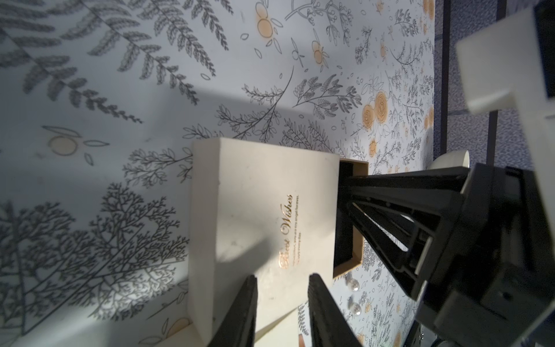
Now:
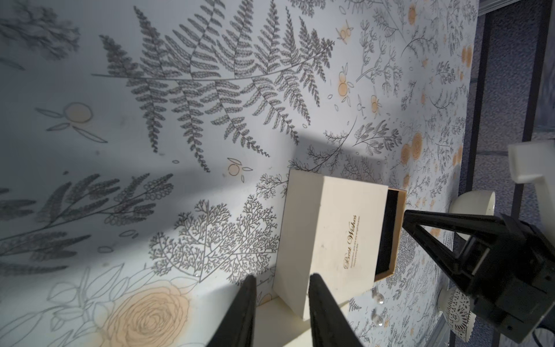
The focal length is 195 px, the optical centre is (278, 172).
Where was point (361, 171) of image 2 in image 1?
[311, 138]
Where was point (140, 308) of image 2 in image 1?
out of view
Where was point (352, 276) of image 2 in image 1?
[296, 276]
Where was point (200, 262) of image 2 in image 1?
[15, 304]
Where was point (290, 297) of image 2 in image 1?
[199, 324]
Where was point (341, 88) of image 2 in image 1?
[262, 27]
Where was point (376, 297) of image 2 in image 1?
[350, 284]
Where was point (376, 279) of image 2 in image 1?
[339, 272]
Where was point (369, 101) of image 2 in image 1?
[310, 48]
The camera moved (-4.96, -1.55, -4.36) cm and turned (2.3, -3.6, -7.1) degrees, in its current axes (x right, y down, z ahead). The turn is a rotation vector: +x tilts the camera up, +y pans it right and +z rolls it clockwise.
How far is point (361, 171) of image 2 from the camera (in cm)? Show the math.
Match in image 1: (311, 138)
Lens distortion: small
Corrected for the turn = (311, 138) rotated by (-2.3, 3.6, 7.1) degrees = (327, 151)
Shift in x = 327 − 361 = -34 px
Pixels from centre = 327 − 278 = 49 px
Depth = (focal length × move right − pixels from centre × move ahead) ÷ shift = (195 × (-4.96) − 49 × (-4.36)) ÷ (-34) = (-967.2 − (-213.64)) ÷ (-34) = -753.56 ÷ (-34) = 22.2 cm
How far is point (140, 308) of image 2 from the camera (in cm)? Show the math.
Match in image 1: out of view, so can't triangulate
Estimated depth ≈ 10.3 cm
